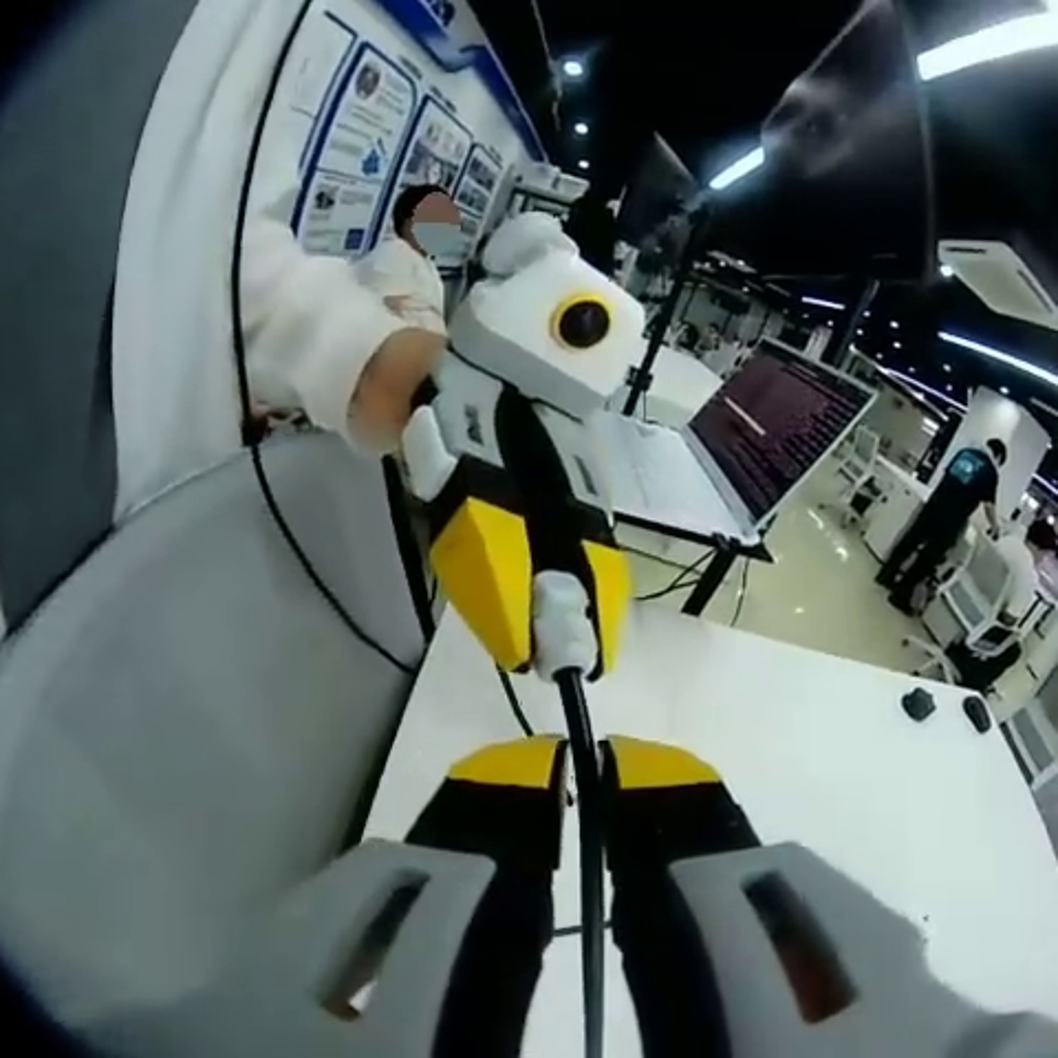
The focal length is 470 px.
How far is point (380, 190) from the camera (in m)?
1.650
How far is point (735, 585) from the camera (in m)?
2.314
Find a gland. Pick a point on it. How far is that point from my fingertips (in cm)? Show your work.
Where the fingertips would meet: at (604, 743), depth: about 12.5 cm
Gland: at (567, 627), depth: about 12.8 cm
Forward = object depth - fingertip depth = 12.8 - 12.5 = 0.3 cm
Right of the fingertips: about -1.0 cm
Down from the fingertips: about -3.5 cm
Straight-line distance = sqrt(forward^2 + right^2 + down^2) = sqrt(0.3^2 + (-1.0)^2 + (-3.5)^2) = 3.7 cm
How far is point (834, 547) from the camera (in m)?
3.363
